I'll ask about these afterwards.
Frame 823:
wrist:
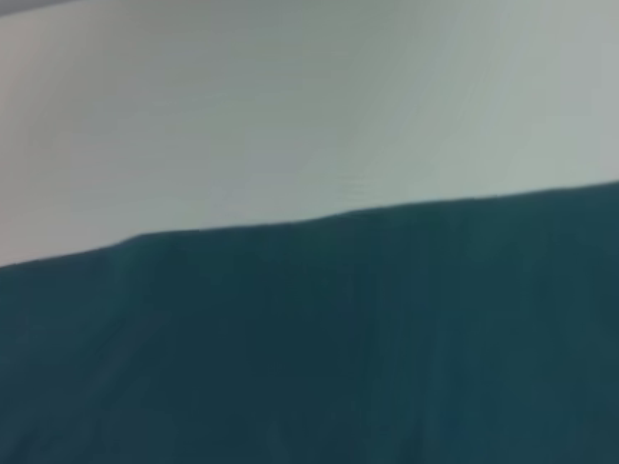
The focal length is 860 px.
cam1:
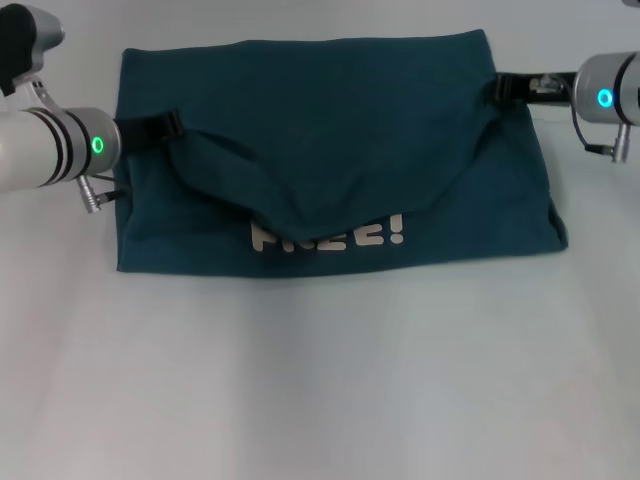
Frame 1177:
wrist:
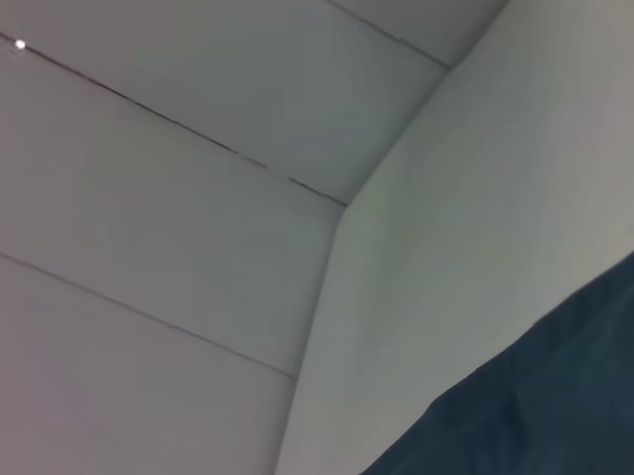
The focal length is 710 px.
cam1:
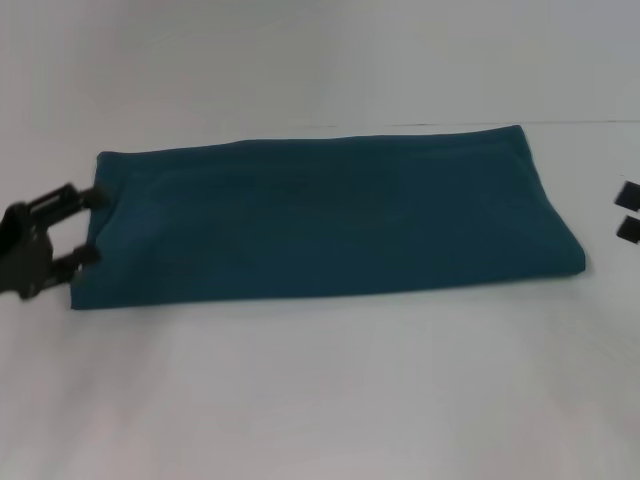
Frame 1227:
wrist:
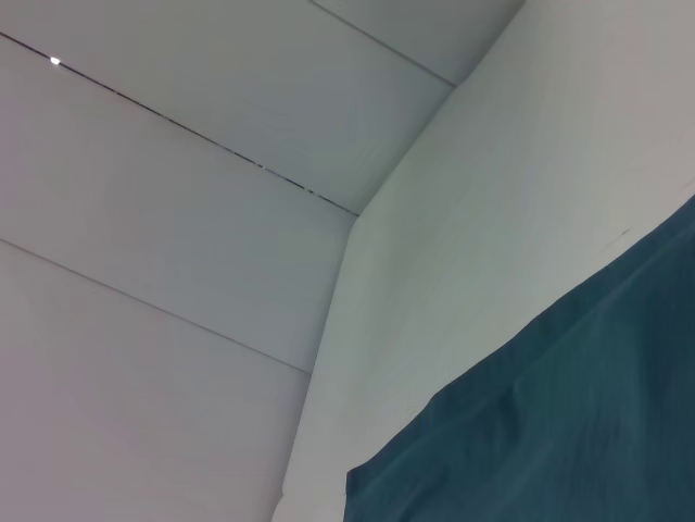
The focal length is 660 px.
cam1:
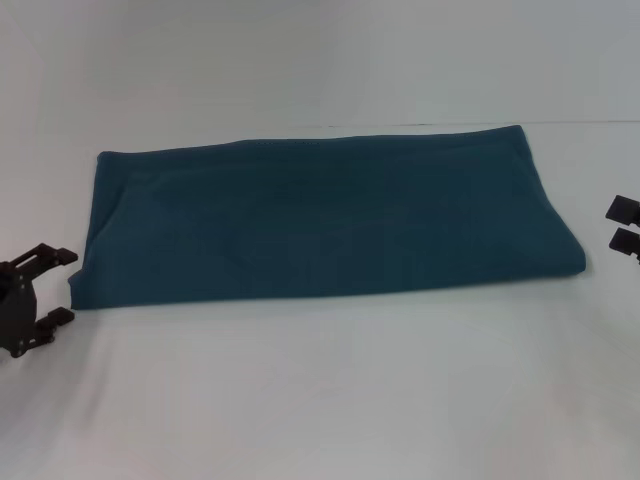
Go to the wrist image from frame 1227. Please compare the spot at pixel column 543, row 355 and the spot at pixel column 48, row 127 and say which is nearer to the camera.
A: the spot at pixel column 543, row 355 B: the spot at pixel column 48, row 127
A
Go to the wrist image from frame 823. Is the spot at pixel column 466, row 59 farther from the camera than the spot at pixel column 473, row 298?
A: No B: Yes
B
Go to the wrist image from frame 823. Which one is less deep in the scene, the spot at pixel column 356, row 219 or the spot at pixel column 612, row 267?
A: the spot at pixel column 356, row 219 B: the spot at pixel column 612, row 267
B
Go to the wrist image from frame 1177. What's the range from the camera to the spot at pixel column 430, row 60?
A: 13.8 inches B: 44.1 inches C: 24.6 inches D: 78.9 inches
B
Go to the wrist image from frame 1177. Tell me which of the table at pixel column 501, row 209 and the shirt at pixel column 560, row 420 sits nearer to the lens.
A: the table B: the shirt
B
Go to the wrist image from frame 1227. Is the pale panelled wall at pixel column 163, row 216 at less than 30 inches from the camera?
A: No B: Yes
A
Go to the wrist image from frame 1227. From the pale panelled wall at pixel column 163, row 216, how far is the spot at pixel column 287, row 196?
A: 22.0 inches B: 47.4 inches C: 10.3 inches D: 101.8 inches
C
